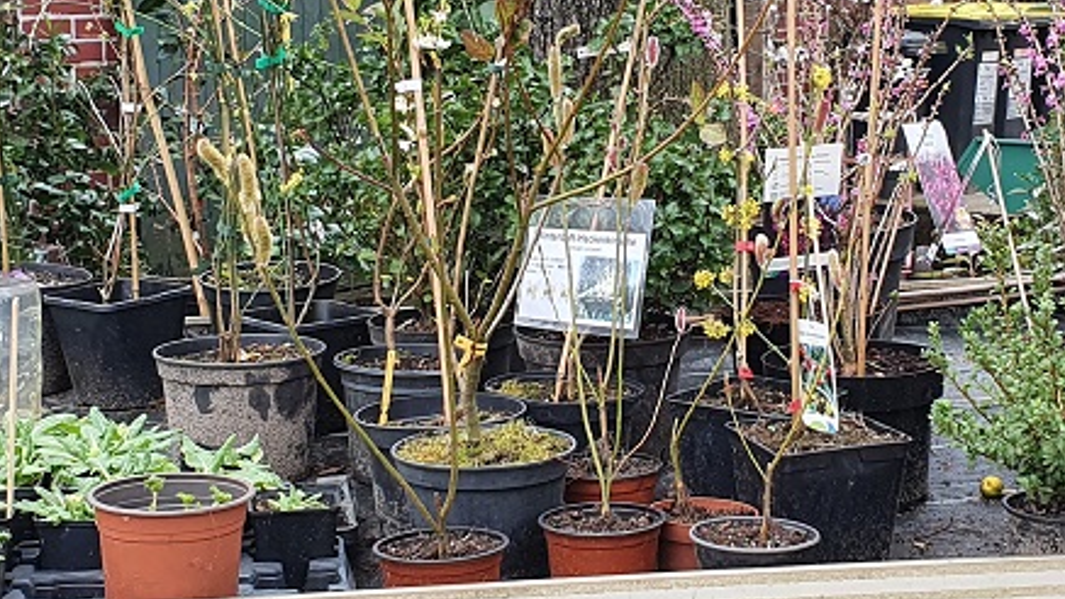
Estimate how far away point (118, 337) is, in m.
3.346
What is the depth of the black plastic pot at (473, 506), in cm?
256.2
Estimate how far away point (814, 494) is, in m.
2.629
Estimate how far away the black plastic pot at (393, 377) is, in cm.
310.0
